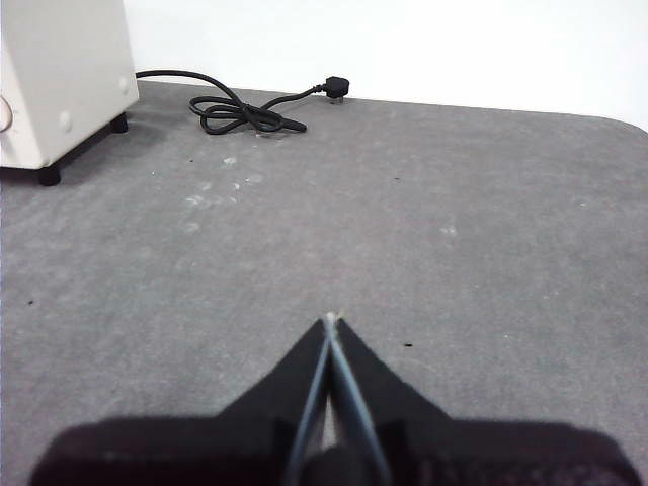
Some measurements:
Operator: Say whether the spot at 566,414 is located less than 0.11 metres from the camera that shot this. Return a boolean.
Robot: false
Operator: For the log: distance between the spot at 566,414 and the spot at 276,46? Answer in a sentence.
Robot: The distance from the spot at 566,414 to the spot at 276,46 is 0.628 metres.
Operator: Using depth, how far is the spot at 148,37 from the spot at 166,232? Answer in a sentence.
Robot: The distance of the spot at 148,37 from the spot at 166,232 is about 0.469 metres.
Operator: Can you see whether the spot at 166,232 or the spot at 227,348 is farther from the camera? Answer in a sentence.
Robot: As for the spot at 166,232 and the spot at 227,348, the farther away is the spot at 166,232.
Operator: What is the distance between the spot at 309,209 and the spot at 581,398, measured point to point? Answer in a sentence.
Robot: The distance of the spot at 309,209 from the spot at 581,398 is about 0.261 metres.
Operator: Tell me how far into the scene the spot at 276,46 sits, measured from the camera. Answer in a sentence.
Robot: Measured from the camera, the spot at 276,46 is 0.694 metres away.
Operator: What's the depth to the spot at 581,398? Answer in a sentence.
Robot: From the viewpoint of this photo, the spot at 581,398 is 0.262 metres away.
